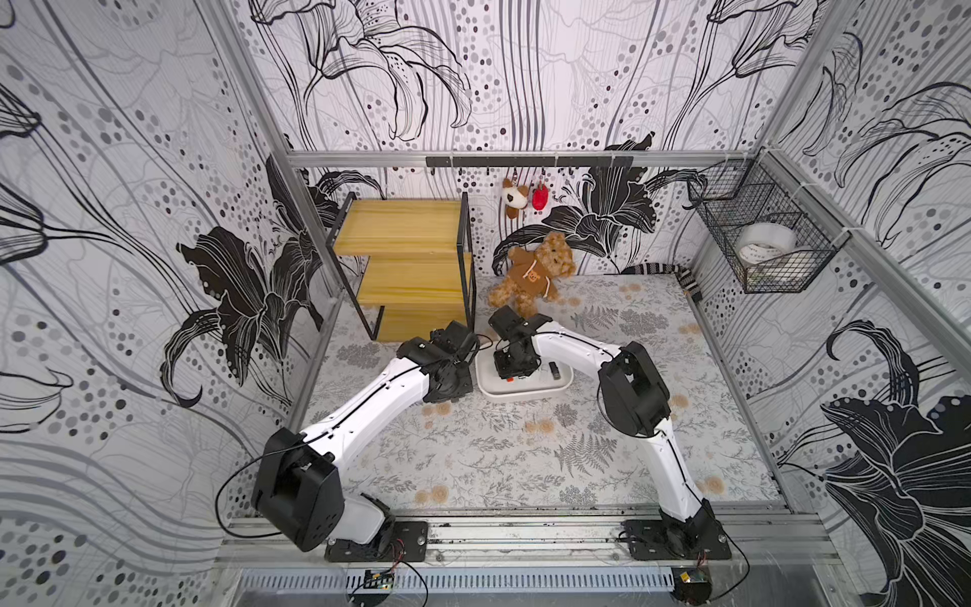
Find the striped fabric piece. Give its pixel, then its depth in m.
(685, 274), 1.234 m
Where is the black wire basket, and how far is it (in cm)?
(776, 234), 73.9 cm
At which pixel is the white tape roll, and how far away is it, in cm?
(762, 241), 73.5 cm
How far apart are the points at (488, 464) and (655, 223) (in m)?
0.844
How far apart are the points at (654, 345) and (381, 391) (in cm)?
83.2
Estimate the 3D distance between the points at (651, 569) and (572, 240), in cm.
85.5
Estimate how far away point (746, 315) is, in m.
1.014
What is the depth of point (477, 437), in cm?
89.8
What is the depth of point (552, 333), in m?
0.712
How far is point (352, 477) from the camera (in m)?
0.844
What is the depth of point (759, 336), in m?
0.962
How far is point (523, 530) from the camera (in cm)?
77.2
